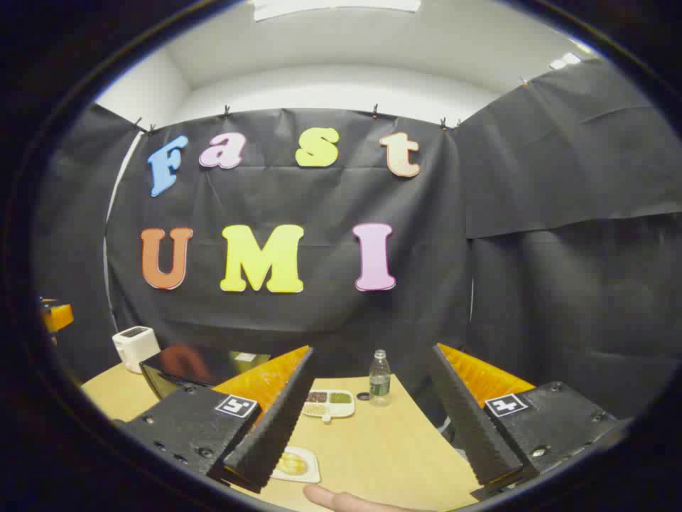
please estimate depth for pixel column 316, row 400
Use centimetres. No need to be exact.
It's roughly 59 centimetres from the lens.
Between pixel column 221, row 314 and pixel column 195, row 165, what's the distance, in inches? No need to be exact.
Approximately 31 inches.
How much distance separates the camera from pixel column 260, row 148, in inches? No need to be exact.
Pixel column 260, row 148 sits about 36 inches away.
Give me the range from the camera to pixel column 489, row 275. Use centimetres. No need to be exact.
It's about 79 centimetres away.
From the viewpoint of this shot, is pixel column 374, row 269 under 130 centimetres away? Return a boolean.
true
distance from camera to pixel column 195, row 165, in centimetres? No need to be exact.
84 centimetres or so.
